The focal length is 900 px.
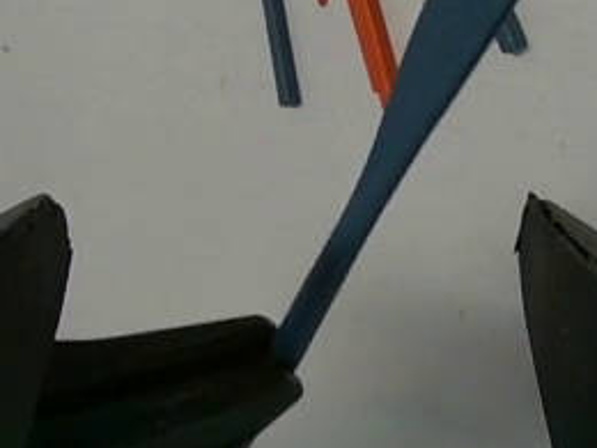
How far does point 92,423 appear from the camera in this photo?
17.4 centimetres

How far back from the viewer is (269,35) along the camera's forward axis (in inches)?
13.77

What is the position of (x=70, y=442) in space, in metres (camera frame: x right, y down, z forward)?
(-0.042, 0.039, 0.171)

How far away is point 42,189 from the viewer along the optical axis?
518 mm

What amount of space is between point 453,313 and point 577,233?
194 mm

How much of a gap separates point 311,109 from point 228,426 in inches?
7.02

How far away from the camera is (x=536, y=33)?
0.883 ft

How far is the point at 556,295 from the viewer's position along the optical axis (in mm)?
126

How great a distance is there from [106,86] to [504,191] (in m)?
0.24

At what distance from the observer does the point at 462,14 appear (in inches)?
5.12

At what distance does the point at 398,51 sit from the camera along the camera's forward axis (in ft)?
1.02

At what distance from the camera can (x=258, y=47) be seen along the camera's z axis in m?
0.36

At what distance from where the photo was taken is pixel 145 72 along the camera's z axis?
42.3 centimetres

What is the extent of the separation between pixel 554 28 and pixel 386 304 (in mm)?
123

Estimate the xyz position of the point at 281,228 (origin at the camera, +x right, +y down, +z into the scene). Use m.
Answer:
(-0.007, 0.001, 0.373)

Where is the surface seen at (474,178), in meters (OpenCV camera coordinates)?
(0.058, -0.016, 0.298)

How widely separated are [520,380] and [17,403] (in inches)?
8.11

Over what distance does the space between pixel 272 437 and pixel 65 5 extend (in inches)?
9.54
